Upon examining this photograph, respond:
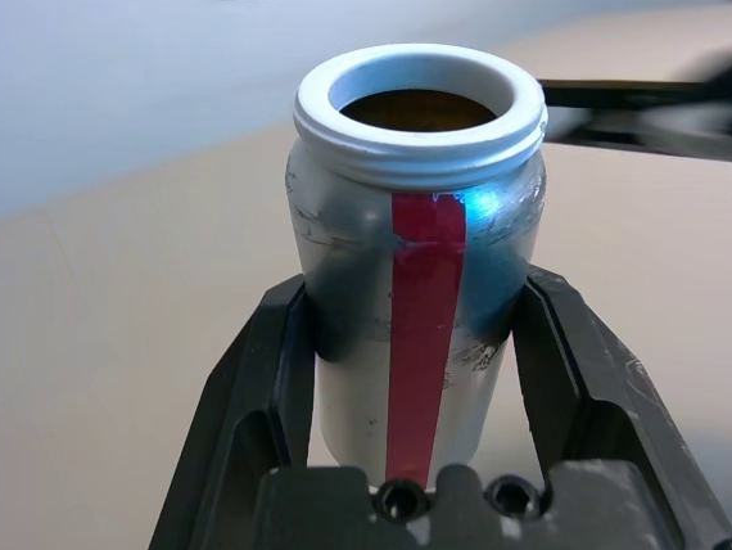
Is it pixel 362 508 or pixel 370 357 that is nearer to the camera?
pixel 362 508

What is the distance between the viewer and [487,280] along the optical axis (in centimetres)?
8.9

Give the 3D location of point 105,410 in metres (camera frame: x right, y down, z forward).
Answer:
(-0.175, 0.091, 0.344)

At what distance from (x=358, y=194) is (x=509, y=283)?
3.4 cm

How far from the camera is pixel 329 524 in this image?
57 millimetres

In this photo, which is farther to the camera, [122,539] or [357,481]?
[122,539]

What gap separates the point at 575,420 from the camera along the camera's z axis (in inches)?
3.08

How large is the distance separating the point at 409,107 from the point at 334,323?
4.6 cm

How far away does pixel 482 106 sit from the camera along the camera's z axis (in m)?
0.094

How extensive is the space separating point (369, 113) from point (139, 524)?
0.855 feet

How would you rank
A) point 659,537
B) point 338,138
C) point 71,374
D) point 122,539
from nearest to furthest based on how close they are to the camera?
point 659,537
point 338,138
point 122,539
point 71,374

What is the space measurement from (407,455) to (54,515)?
0.827ft

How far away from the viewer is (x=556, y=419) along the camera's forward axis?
8.6cm

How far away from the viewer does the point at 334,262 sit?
0.089 metres

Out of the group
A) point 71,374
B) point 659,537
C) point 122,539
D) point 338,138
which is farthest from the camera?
point 71,374

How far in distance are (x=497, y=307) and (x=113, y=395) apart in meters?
0.339

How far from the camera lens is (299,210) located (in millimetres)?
91

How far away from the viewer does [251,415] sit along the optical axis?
0.254 feet

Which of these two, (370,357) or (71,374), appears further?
(71,374)

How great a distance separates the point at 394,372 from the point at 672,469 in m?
0.050

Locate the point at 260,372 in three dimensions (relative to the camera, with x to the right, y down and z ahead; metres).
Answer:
(-0.017, 0.016, 0.085)

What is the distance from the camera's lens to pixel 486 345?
0.337 feet

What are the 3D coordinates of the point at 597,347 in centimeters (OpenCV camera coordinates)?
(3.9, 1.2, 8.5)
